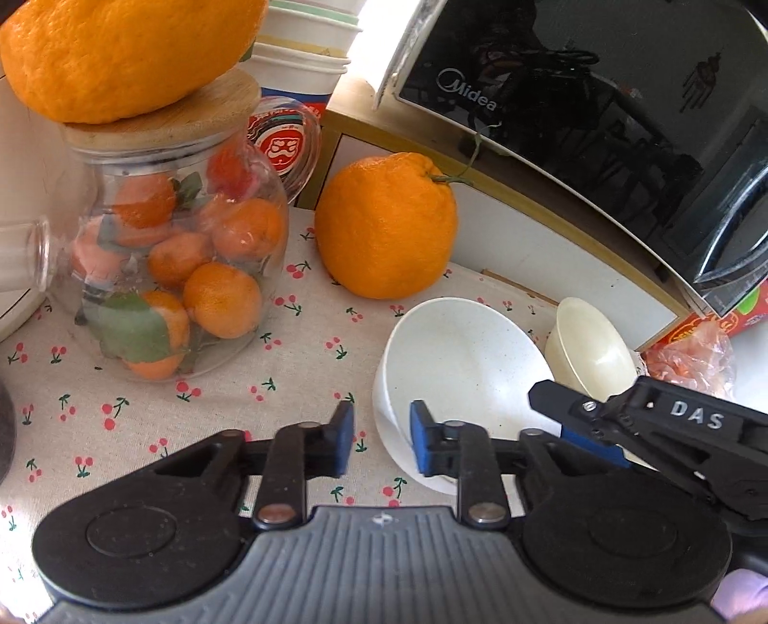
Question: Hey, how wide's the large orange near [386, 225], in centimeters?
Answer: Best guess: 9.2 centimeters.

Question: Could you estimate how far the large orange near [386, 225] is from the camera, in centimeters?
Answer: About 19.2 centimeters.

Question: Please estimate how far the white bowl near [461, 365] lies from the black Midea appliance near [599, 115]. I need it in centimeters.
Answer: Looks like 18.8 centimeters.

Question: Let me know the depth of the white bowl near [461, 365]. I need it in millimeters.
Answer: About 207 millimeters from the camera.

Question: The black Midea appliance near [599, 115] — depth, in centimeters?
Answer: It's 16.8 centimeters away.

